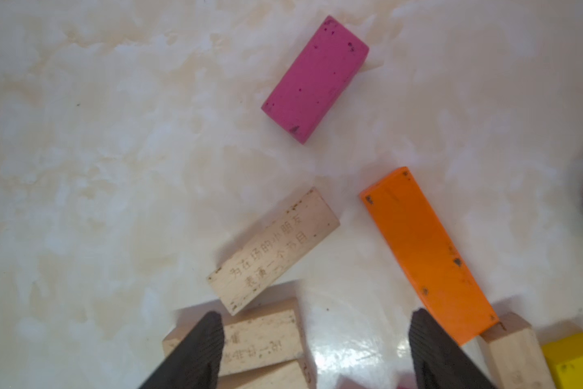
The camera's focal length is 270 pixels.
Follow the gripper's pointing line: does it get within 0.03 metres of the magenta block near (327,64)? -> No
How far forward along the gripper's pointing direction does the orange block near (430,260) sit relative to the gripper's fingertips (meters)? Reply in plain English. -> Still 0.046 metres.
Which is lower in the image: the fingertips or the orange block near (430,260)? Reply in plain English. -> The fingertips are lower in the image.
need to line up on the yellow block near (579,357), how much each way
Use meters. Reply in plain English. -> Move 0.136 metres to the right and 0.054 metres down.
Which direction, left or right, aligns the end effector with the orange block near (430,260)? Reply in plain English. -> Should be right.
